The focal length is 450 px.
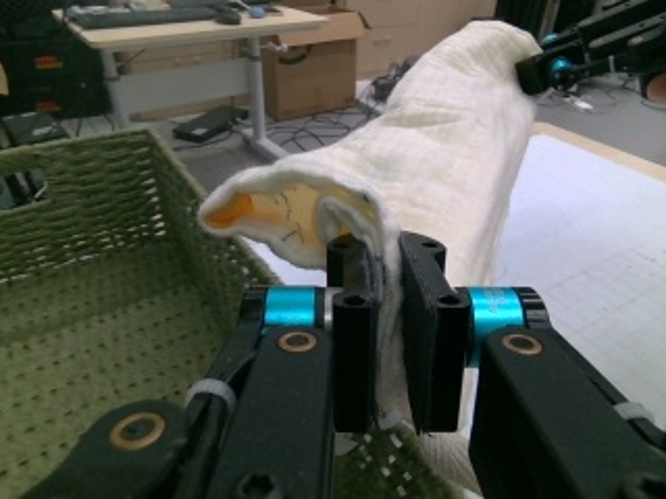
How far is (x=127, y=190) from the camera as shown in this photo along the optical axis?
0.401 metres

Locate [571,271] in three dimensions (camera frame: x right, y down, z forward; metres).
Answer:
(0.232, 0.021, 0.435)

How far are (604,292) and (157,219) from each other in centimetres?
42.2

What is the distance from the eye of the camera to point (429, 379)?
8.0cm

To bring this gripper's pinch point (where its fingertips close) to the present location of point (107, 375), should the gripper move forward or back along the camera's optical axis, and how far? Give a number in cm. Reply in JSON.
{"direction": "forward", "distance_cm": 20.2}

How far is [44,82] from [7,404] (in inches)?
100.56

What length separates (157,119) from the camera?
248.0 cm

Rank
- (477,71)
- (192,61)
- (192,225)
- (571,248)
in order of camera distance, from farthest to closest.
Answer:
1. (192,61)
2. (571,248)
3. (192,225)
4. (477,71)

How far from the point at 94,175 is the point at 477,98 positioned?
0.310 m

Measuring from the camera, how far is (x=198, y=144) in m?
2.249

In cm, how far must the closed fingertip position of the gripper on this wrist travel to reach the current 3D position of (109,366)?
27.9

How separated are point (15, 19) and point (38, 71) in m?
0.248

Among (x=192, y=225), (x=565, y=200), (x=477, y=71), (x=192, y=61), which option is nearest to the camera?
(x=477, y=71)

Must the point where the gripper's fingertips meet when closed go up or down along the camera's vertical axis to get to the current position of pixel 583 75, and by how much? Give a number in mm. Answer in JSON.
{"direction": "up", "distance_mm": 113}

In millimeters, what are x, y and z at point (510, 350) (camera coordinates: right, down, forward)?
(27, 15, 68)

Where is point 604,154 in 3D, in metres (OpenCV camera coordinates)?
(0.424, -0.148, 0.695)

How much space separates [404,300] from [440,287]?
15 mm

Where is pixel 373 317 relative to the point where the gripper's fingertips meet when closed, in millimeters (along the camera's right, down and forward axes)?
(-4, 6, -32)

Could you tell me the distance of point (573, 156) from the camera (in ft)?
2.155

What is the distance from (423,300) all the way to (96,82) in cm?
279.5

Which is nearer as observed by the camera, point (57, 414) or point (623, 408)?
point (623, 408)

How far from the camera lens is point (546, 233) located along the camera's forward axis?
1.595 feet

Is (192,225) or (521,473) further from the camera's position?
(192,225)

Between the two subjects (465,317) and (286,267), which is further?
(286,267)

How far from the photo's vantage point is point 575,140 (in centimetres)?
73.9

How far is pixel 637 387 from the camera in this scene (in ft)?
1.064

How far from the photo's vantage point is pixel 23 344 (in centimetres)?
33.4
